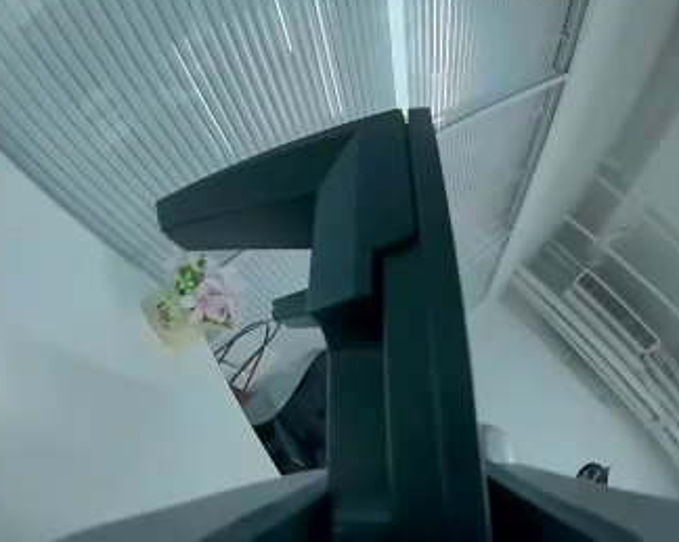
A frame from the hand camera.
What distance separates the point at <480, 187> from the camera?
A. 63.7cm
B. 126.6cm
B
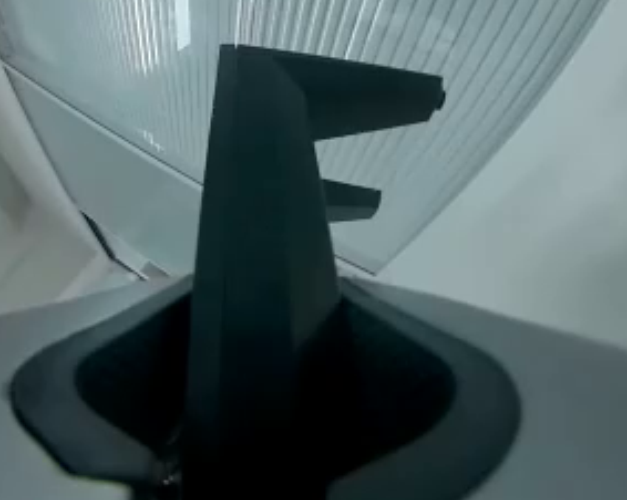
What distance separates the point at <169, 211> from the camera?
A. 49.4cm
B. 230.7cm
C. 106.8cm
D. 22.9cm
C
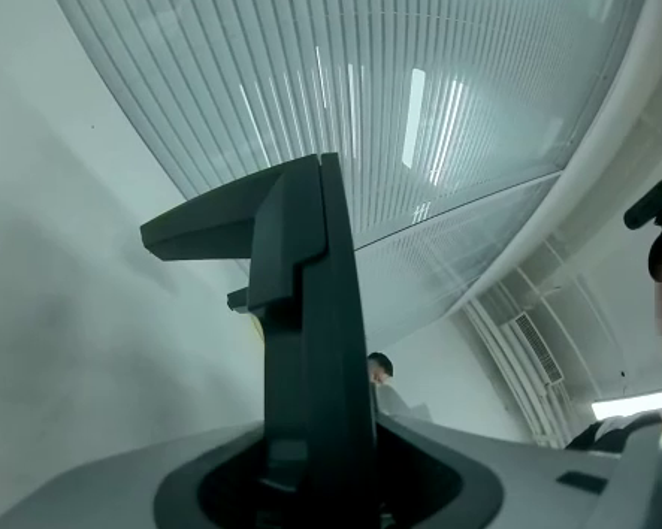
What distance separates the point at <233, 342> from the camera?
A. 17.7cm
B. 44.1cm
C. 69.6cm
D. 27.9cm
D
